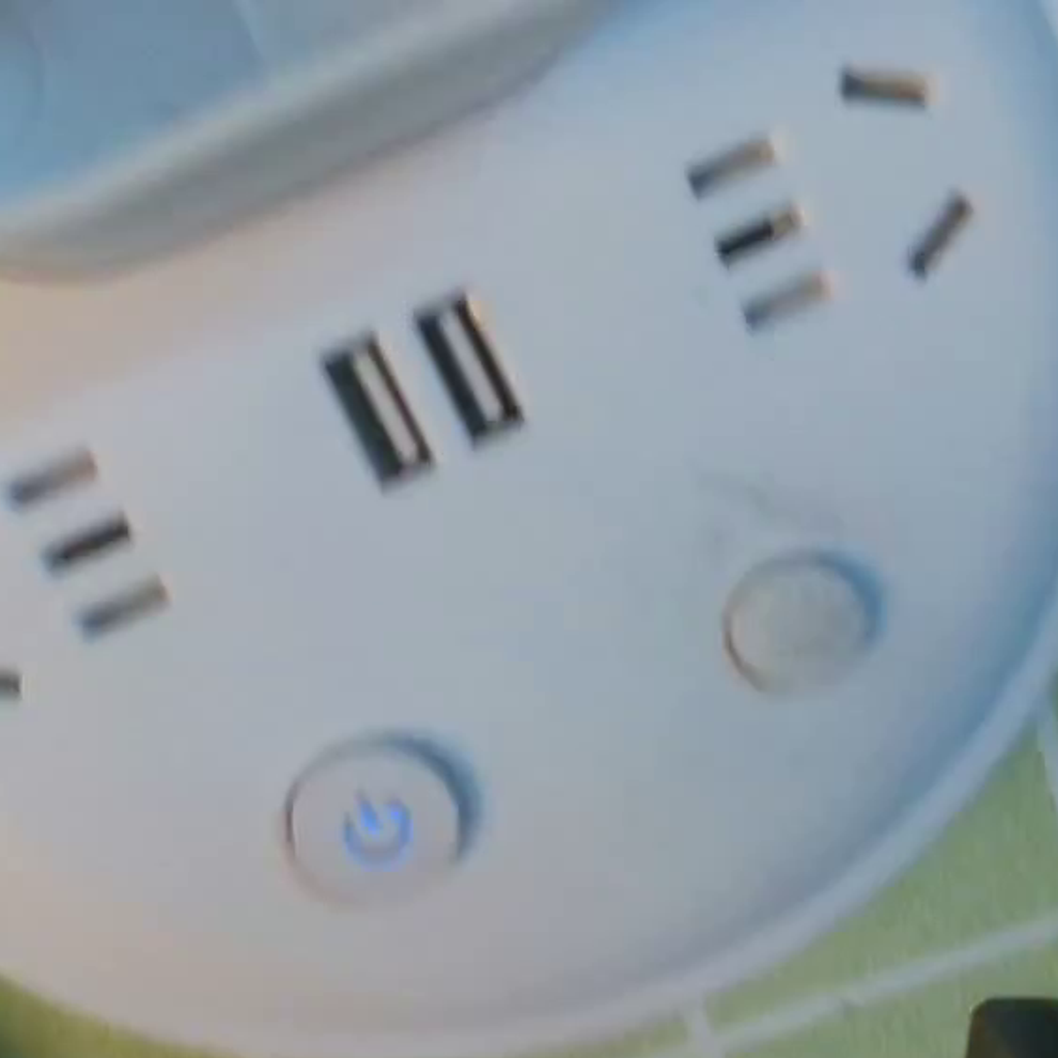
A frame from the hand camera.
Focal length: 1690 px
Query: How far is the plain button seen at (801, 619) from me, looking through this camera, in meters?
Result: about 0.16 m
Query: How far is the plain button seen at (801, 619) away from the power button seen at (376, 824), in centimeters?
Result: about 5 cm
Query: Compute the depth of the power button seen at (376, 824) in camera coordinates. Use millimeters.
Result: about 163 mm
